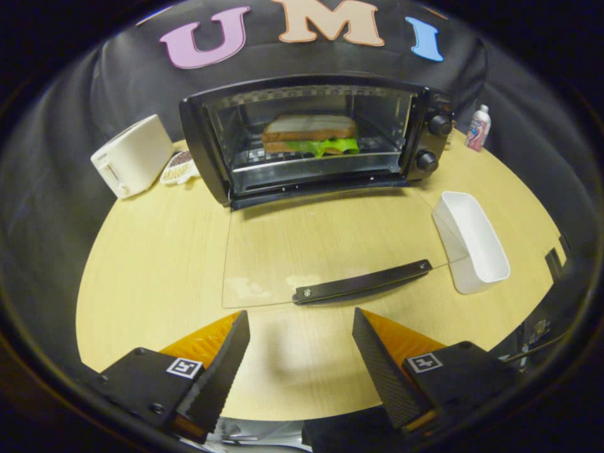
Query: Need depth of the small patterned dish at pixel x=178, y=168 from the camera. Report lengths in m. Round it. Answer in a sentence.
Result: Relative to the camera, the small patterned dish at pixel x=178, y=168 sits at a depth of 0.39 metres.
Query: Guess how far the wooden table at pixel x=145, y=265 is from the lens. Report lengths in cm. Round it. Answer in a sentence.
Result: Looking through the camera, the wooden table at pixel x=145, y=265 is about 24 centimetres away.
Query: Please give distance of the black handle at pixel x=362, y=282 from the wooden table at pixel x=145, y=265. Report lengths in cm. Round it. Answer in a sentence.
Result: The estimated distance from the wooden table at pixel x=145, y=265 to the black handle at pixel x=362, y=282 is 30 centimetres.
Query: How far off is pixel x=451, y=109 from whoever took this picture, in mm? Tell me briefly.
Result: The z-distance from the camera to pixel x=451, y=109 is 183 millimetres.
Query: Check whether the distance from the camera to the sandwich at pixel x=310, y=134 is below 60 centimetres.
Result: Yes
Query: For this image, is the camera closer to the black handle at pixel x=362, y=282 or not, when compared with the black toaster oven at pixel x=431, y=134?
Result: Yes
